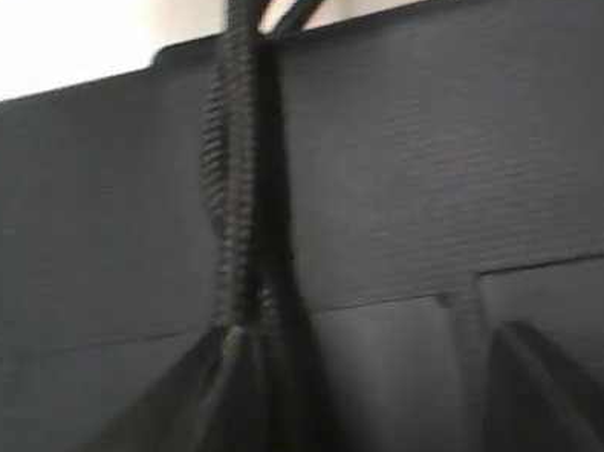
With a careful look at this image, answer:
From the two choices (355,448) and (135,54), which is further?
(135,54)

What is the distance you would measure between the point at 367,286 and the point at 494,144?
37mm

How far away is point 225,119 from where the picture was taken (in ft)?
0.52

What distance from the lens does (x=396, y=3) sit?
0.703ft

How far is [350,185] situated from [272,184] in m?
0.02

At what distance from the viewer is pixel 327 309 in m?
0.15

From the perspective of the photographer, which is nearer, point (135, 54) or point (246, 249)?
point (246, 249)

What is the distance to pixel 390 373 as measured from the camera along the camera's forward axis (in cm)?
14.0

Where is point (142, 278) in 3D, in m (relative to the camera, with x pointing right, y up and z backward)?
(-0.033, -0.011, -0.161)

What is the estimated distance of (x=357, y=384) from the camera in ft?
0.47

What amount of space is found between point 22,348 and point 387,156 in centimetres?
8.8

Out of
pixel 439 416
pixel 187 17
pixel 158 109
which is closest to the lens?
pixel 439 416

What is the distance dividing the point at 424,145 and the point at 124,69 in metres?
0.13

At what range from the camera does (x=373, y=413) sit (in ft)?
0.46

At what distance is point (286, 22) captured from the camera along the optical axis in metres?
0.21

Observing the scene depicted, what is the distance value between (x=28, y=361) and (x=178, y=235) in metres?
0.04

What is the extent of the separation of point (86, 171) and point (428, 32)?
0.264ft

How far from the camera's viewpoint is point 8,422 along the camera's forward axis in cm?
16.5

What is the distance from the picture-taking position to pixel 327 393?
14.4cm

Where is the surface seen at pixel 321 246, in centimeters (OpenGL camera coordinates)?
(0.4, -0.4, -15.0)

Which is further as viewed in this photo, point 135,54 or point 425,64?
point 135,54

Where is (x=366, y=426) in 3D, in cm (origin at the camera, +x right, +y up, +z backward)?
(1.2, -3.7, -14.0)

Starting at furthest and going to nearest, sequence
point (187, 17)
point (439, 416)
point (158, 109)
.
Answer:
point (187, 17)
point (158, 109)
point (439, 416)
